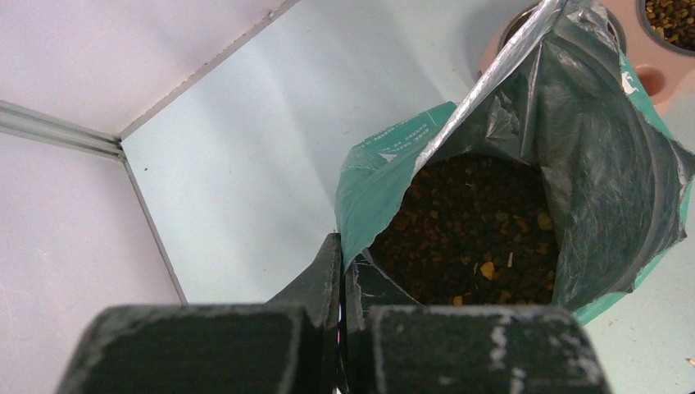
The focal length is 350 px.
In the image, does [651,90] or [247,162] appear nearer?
[651,90]

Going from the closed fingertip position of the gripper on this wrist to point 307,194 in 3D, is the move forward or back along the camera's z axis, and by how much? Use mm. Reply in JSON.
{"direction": "forward", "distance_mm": 370}

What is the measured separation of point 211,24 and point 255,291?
0.421m

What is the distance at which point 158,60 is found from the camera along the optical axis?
557 millimetres

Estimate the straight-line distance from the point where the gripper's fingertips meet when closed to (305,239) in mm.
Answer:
370

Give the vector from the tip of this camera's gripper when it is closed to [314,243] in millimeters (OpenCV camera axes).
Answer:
(-49, 47, 358)

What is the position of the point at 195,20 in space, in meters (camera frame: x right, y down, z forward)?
(-0.235, -0.269, 0.532)

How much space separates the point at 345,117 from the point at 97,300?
0.425m

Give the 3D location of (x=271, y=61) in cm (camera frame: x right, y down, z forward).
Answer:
(-12.6, -21.9, 56.5)

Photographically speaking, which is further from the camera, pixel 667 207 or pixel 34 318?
pixel 34 318

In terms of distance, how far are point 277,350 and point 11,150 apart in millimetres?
656

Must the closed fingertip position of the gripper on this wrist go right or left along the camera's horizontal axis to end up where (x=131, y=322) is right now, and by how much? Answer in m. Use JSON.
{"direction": "left", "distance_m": 0.018}

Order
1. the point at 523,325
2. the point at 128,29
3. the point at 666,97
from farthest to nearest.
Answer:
the point at 128,29 → the point at 666,97 → the point at 523,325

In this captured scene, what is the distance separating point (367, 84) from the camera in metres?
0.516

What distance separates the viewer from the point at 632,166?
0.410ft

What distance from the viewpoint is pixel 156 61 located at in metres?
0.556

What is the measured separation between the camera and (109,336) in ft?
0.106

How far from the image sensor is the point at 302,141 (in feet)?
1.747

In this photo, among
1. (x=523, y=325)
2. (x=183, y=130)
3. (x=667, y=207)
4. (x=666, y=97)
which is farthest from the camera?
(x=183, y=130)

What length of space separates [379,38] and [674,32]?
1.148 ft

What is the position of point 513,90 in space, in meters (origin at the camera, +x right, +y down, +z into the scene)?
(0.072, -0.047, 0.154)

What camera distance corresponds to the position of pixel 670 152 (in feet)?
0.369

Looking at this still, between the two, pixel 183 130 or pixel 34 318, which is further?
pixel 183 130

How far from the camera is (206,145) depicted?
0.577 meters

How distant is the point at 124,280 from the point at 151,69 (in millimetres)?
335

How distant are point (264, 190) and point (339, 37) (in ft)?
0.858

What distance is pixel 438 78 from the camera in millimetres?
489
